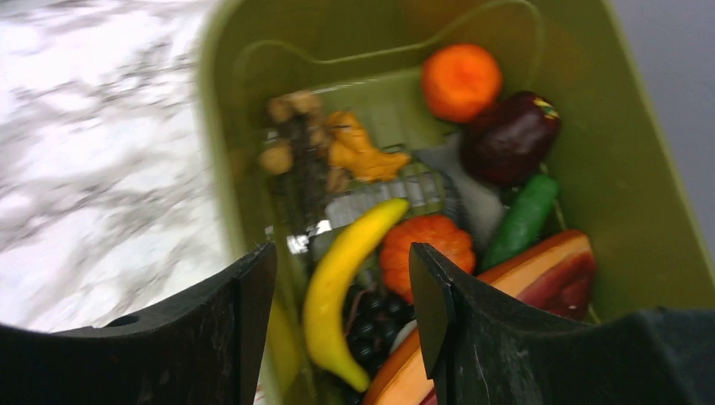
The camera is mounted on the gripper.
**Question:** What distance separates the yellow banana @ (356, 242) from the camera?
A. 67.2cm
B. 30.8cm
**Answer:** B.

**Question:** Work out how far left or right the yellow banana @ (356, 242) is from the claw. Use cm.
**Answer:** 0.4cm right

